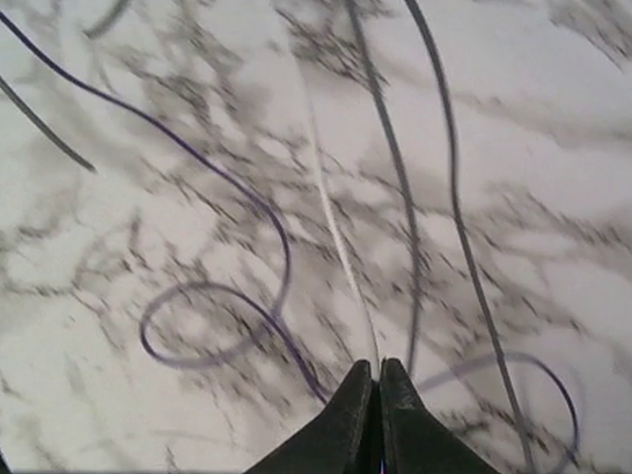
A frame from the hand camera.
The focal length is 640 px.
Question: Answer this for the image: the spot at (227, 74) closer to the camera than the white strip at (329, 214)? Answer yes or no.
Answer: no

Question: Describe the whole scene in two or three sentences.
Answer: Several thin cords or wires lie across a white surface with a grey-brown marbled pattern. One is purple and curls into a loop, one is white, and others are grey. The dark tips of a gripper reach in from the bottom, close to the end of the white cord.

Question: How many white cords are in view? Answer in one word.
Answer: One

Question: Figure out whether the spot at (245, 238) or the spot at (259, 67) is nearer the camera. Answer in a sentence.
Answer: For the spot at (259, 67) versus the spot at (245, 238), closer to the camera is the spot at (245, 238).

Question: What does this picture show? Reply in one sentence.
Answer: It shows a black gripper over a marbled surface with thin purple, white and grey cords spread across it.

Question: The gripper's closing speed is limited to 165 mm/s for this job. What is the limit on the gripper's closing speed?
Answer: 165 mm/s

